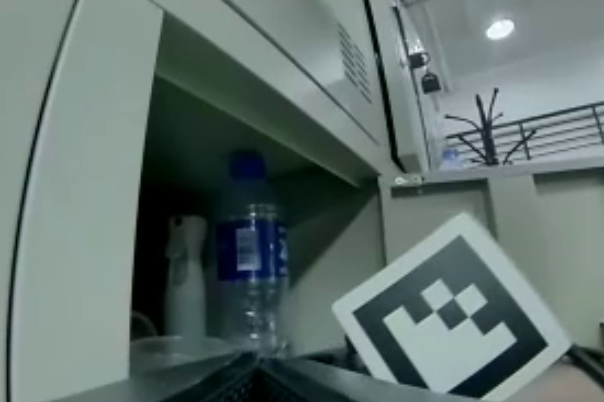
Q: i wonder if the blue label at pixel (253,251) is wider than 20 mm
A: Yes.
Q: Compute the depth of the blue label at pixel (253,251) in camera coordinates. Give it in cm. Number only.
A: 25.7
